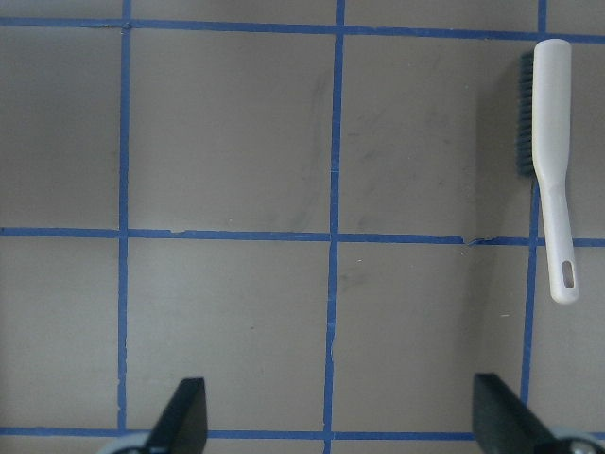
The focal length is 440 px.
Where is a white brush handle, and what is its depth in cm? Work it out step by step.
Pixel: (551, 101)
Edge pixels: (549, 40), (557, 302)
Span in the image = √((557 - 549)² + (302 - 40)²) = 262 px
True span ≈ 26.9 cm
Depth = focal length · true span / span in the image = 440 · 26.9 / 262 = 45.2 cm
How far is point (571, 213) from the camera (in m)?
0.513
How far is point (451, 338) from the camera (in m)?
0.519
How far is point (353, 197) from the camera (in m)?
0.507
